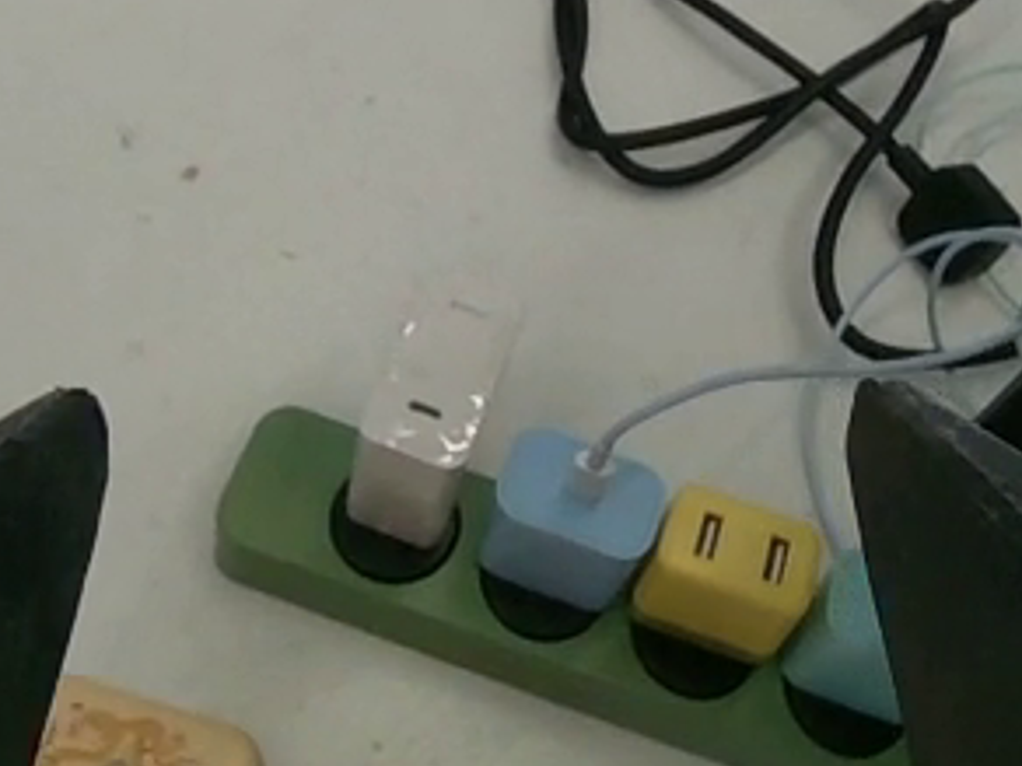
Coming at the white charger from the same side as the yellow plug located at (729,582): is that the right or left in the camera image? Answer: Right.
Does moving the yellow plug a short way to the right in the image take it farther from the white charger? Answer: Yes.
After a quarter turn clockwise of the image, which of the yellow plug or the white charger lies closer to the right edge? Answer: The white charger.
